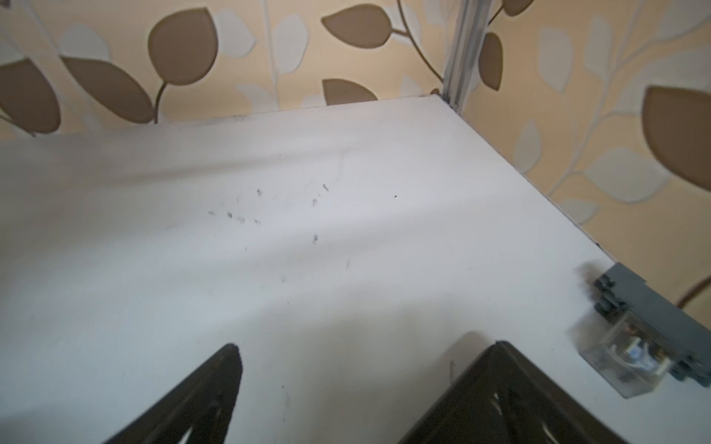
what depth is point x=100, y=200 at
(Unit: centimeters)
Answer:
Maybe 26.3 centimeters.
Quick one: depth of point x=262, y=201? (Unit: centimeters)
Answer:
The depth is 26.4 centimeters.
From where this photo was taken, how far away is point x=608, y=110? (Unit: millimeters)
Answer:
About 234 millimeters.
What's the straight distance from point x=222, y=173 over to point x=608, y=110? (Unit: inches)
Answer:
It's about 16.0 inches.
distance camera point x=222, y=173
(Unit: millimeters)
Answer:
Depth: 296 millimeters.
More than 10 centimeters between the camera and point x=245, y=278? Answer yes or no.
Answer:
yes
